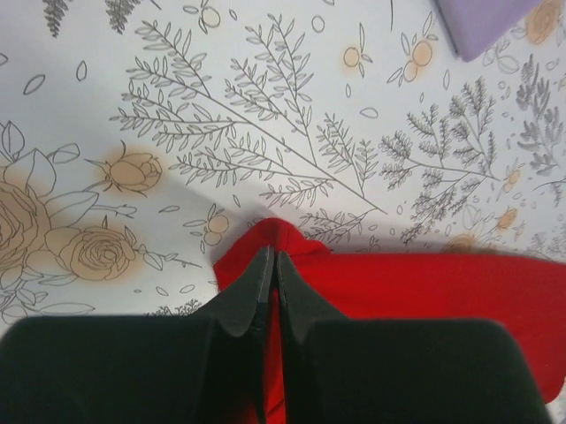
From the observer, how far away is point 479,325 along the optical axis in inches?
1.30

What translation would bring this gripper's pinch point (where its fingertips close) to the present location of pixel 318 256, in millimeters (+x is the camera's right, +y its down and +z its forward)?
(25, 5, 40)

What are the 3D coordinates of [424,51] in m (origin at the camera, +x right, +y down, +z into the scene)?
(0.073, -0.081, 0.170)

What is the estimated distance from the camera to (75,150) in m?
0.125

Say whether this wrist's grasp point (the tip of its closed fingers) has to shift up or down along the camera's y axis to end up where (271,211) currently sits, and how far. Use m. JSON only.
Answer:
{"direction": "up", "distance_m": 0.020}

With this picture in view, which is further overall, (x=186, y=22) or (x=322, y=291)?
(x=322, y=291)

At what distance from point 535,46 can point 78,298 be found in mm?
279

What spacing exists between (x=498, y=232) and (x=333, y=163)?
0.181 meters

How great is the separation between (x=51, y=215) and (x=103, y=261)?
0.028 m

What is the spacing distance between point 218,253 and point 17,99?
0.326 feet

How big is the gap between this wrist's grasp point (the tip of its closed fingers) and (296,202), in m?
0.039

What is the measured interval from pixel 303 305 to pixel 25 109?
0.111 metres

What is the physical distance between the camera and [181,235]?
158 mm

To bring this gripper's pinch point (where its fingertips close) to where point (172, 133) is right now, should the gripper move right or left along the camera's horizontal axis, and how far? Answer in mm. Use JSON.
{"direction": "left", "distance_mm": 40}

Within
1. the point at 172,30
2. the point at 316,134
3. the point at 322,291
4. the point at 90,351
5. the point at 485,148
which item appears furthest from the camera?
the point at 485,148

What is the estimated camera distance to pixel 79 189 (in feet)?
0.432

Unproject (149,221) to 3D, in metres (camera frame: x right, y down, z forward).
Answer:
(-0.054, 0.003, 0.149)

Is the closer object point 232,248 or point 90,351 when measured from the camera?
point 90,351

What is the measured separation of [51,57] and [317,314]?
115 mm

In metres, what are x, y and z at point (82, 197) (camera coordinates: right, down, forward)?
(-0.075, -0.007, 0.133)

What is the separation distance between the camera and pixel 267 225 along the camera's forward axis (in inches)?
6.76

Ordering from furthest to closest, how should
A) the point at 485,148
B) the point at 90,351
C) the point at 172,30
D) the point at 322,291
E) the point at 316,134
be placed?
the point at 485,148 → the point at 322,291 → the point at 316,134 → the point at 172,30 → the point at 90,351

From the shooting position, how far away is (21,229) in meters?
0.129

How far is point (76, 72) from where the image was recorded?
0.115 m

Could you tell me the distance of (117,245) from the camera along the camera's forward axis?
14.7cm

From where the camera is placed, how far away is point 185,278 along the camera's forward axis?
6.66 inches

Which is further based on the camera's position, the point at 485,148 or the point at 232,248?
the point at 485,148
